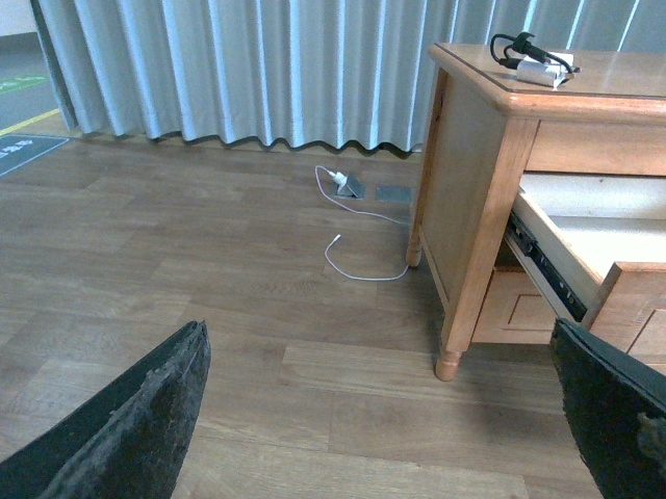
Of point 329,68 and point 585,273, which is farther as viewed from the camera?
point 329,68

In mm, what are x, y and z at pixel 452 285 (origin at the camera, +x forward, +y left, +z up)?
(692, -200, -49)

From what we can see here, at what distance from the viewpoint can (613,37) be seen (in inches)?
50.67

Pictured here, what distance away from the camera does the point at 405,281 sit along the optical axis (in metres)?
1.002

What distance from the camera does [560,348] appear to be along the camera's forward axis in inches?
3.68

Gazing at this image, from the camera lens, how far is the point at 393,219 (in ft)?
4.089

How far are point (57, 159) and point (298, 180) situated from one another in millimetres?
897

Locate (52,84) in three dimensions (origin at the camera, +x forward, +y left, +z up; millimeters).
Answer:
(1589, 1081, 662)

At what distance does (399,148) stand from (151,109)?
0.975m

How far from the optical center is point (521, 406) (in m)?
0.709

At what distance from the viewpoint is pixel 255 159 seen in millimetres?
1594

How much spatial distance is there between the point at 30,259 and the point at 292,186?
76.7 cm

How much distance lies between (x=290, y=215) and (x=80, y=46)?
1069 mm

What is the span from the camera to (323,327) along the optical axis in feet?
2.831

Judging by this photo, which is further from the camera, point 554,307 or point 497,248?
point 497,248

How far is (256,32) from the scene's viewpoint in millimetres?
1417

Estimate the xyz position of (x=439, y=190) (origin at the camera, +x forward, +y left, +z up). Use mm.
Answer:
(791, -204, 124)

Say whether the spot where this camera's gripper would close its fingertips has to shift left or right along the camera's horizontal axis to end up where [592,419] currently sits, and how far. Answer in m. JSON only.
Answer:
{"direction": "right", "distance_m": 0.043}

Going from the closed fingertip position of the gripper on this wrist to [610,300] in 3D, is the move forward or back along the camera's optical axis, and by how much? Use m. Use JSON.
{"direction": "forward", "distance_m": 0.249}

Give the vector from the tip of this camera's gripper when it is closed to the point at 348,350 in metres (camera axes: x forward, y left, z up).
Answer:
(0.710, -0.022, -0.165)

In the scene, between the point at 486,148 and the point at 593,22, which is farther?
the point at 593,22

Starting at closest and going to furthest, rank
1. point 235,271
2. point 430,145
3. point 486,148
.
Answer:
point 486,148 → point 430,145 → point 235,271

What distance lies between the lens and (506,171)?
0.499 m

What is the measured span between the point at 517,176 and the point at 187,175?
1.213 metres

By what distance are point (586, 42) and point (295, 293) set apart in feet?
4.060

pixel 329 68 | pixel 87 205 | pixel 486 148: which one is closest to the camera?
pixel 486 148

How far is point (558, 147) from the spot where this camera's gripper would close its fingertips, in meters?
0.482
